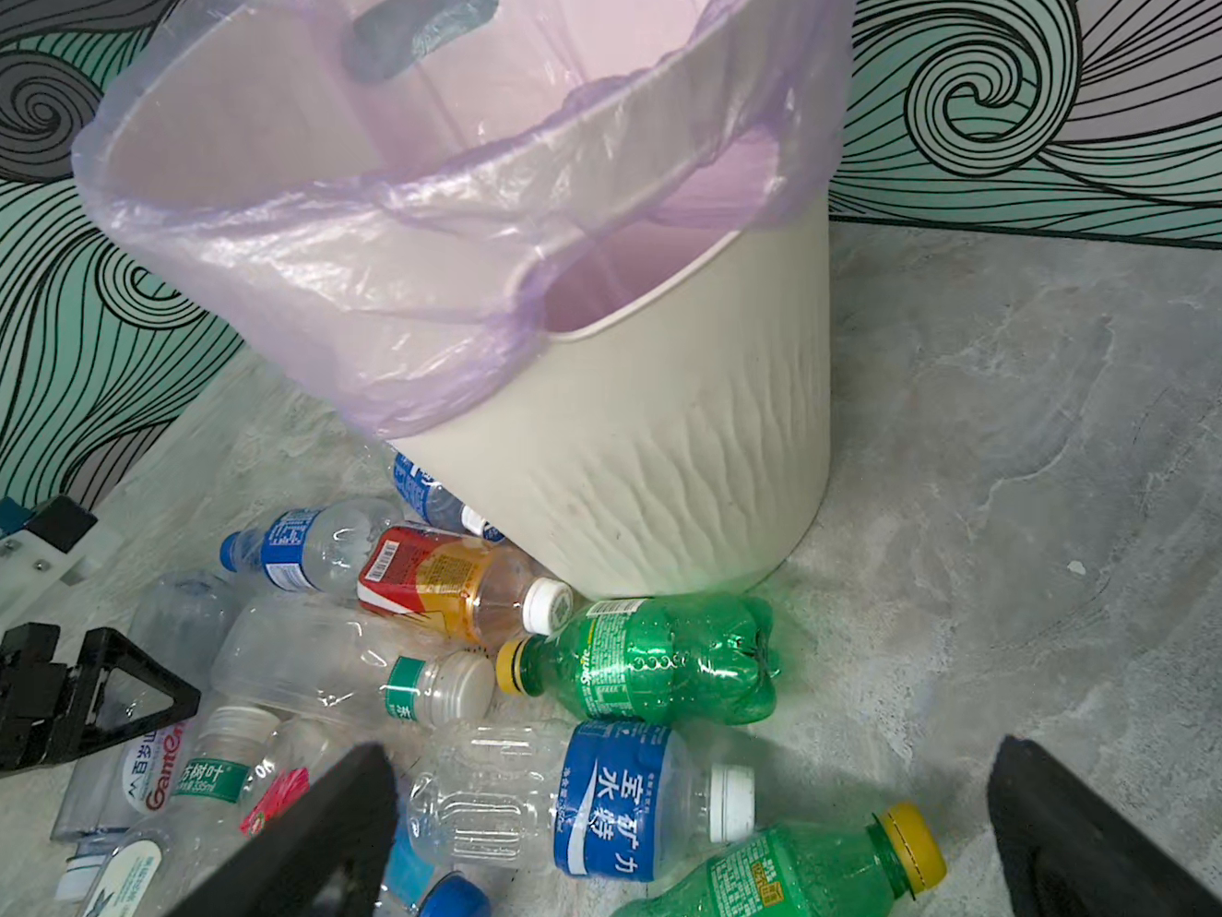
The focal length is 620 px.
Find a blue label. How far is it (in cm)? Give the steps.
Pixel: (605, 824)
Edge pixels: (559, 793), (658, 805)
Size in the image = √((658 - 559)² + (805 - 793)²) = 100 px
True size ≈ 4.6 cm
Distance from the camera = focal length × true size / size in the image = 620 × 4.6 / 100 = 28.5 cm
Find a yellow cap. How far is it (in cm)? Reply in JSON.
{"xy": [907, 827], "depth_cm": 26.6}
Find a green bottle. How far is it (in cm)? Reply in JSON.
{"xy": [777, 911], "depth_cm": 24.7}
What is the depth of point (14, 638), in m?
0.339
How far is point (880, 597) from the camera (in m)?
0.364
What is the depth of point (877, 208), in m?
0.559
